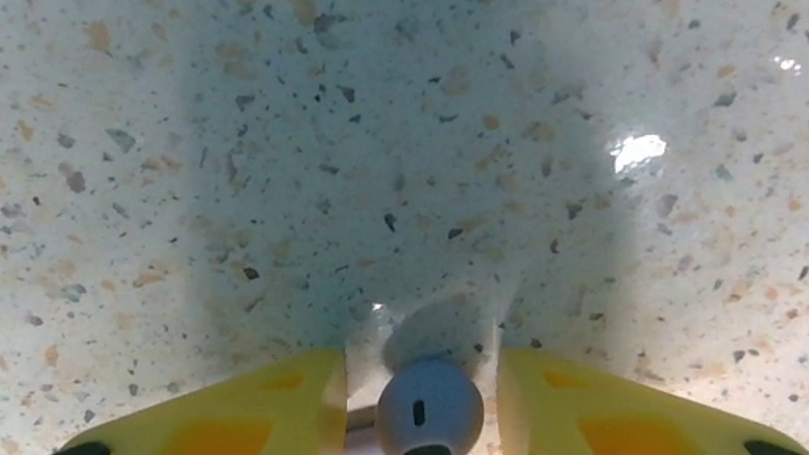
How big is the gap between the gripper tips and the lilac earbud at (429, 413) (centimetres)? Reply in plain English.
Measured at the fingertips, my distance to the lilac earbud at (429, 413) is 1 cm.
